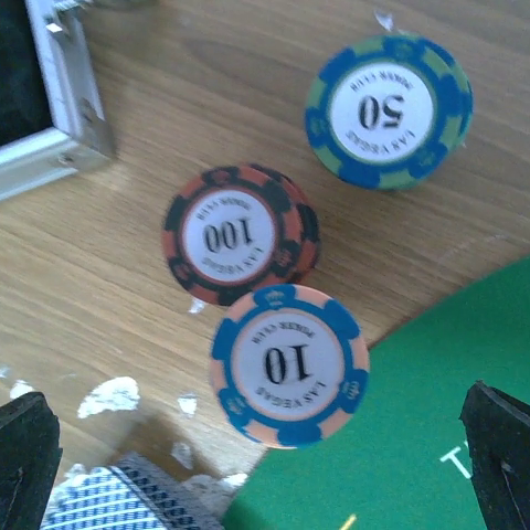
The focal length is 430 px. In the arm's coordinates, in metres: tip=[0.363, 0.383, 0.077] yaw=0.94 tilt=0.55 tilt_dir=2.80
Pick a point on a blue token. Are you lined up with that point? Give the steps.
Blue token: pixel (290, 358)
Where the gripper would land: (269, 401)
Error right in the image ≈ 0.005 m
Error up in the image ≈ 0.010 m
Image right, in the arm's axes = (cos(yaw), sin(yaw)) = (cos(0.94), sin(0.94)) = (0.590, 0.808)
Image up, in the arm's axes = (-sin(yaw), cos(yaw)) = (-0.808, 0.590)
Move = error right × image right + error up × image up = 0.005 × (0.590, 0.808) + 0.010 × (-0.808, 0.590) = (-0.005, 0.010) m
Goal = tip + move = (0.363, 0.383) + (-0.005, 0.010) = (0.358, 0.393) m
Distance to move = √((-0.005)² + 0.010²) = 0.011 m
Lined up (within 0.02 m)? 0.011 < 0.02, so yes
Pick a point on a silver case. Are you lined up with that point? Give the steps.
Silver case: pixel (74, 146)
Where the gripper would land: (269, 401)
Error right in the image ≈ -0.070 m
Error up in the image ≈ 0.077 m
Image right, in the arm's axes = (cos(yaw), sin(yaw)) = (cos(0.94), sin(0.94)) = (0.590, 0.808)
Image up, in the arm's axes = (-sin(yaw), cos(yaw)) = (-0.808, 0.590)
Move = error right × image right + error up × image up = -0.070 × (0.590, 0.808) + 0.077 × (-0.808, 0.590) = (-0.104, -0.011) m
Goal = tip + move = (0.363, 0.383) + (-0.104, -0.011) = (0.259, 0.372) m
Distance to move = √((-0.104)² + (-0.011)²) = 0.105 m
Lined up (within 0.02 m)? 0.105 ≥ 0.02, so no
